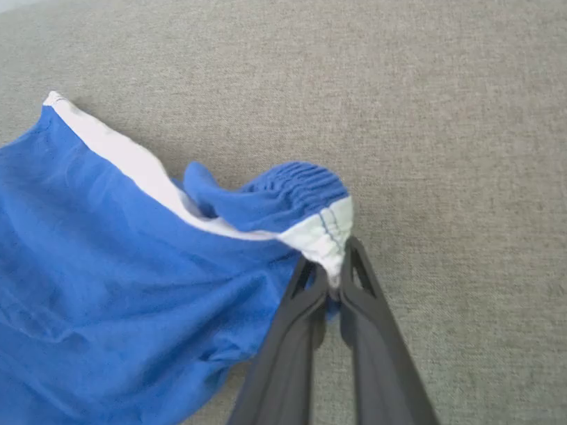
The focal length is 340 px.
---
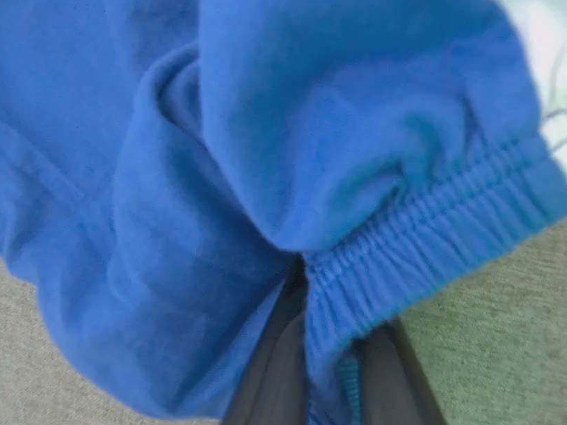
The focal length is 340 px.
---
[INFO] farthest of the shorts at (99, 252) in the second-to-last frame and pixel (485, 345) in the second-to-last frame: shorts at (99, 252) in the second-to-last frame
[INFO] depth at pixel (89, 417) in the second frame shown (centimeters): 13.6
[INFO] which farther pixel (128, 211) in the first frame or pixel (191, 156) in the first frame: pixel (191, 156) in the first frame
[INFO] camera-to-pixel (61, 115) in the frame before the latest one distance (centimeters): 24.7
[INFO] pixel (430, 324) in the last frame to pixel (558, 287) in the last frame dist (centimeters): 3.7
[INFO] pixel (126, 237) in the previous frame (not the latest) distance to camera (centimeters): 17.9
